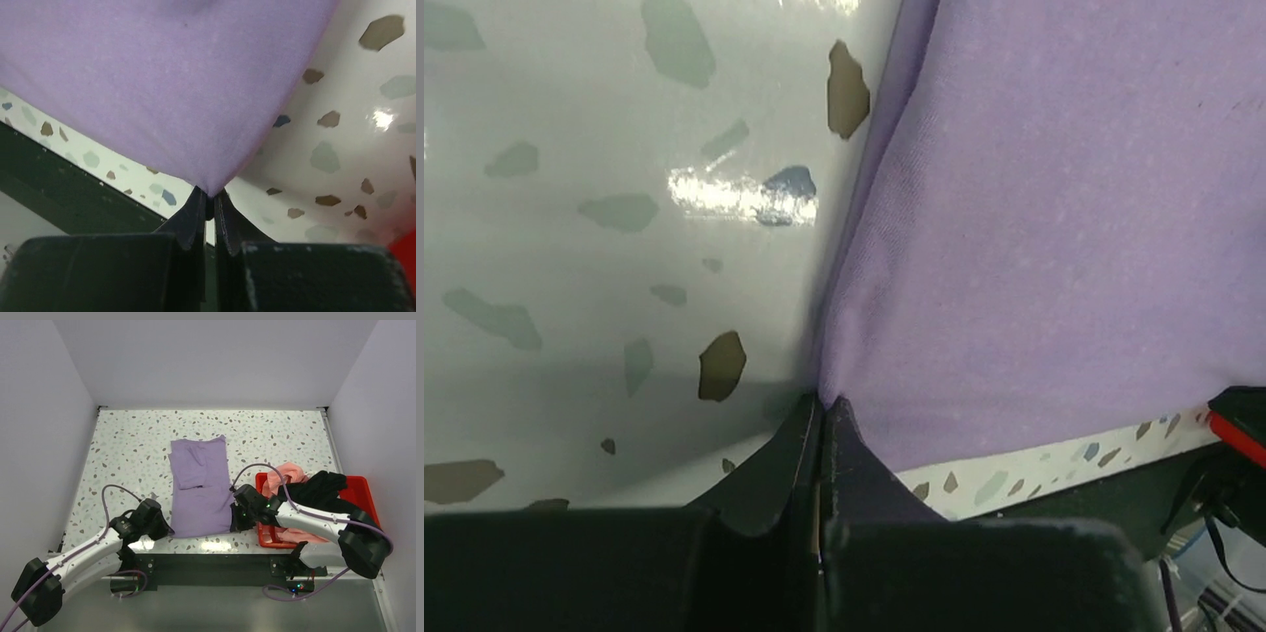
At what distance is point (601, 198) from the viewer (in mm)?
97

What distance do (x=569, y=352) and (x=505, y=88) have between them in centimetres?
5.1

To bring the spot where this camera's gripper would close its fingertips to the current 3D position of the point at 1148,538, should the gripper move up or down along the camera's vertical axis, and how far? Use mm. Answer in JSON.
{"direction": "down", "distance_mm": 148}

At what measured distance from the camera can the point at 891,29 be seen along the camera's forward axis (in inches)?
4.33

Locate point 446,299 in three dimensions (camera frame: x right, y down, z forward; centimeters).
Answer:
(-7.4, -0.4, 9.2)

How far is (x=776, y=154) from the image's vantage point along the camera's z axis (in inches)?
4.34

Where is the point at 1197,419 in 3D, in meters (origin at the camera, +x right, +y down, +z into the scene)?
(0.233, 0.067, 0.344)

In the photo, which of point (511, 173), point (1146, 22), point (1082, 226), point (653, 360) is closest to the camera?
point (511, 173)

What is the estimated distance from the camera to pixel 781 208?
4.60 inches

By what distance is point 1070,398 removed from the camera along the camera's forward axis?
20.2 centimetres

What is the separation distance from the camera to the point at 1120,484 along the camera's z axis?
32.1cm

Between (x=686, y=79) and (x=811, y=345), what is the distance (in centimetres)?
7.2

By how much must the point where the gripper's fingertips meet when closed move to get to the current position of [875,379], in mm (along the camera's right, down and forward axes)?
(14, -7, 3)

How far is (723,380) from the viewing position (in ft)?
0.43

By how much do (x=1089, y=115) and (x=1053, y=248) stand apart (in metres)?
0.04

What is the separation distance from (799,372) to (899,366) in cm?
3.0

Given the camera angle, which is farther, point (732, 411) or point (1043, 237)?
point (1043, 237)

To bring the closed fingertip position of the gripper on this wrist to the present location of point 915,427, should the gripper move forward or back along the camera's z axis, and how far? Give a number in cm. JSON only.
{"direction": "forward", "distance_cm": 2.0}

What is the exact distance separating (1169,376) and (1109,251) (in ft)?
0.29

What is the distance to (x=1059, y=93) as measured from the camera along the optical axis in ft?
0.45

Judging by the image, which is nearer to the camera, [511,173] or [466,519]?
[466,519]

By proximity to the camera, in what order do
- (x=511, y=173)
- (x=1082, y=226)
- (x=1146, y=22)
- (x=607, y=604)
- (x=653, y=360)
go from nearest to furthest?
(x=607, y=604)
(x=511, y=173)
(x=653, y=360)
(x=1146, y=22)
(x=1082, y=226)

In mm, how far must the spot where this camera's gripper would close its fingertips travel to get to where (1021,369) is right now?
75

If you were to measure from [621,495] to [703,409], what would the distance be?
0.03 m

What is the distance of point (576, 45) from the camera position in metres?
0.08

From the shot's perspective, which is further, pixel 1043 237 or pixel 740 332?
pixel 1043 237

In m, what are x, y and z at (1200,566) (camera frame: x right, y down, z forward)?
(0.399, 0.283, 0.583)
